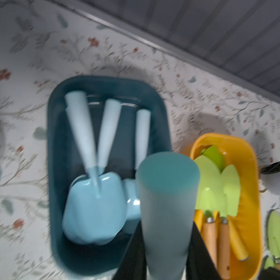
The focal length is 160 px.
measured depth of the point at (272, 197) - 0.372 m
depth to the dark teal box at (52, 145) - 0.208 m
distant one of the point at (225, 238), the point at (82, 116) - the point at (225, 238)
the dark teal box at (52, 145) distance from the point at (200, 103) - 0.298 m
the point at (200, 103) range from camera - 0.353 m
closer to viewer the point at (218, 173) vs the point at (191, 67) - the point at (218, 173)
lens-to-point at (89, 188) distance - 0.246 m
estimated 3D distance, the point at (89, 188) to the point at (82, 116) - 0.098 m
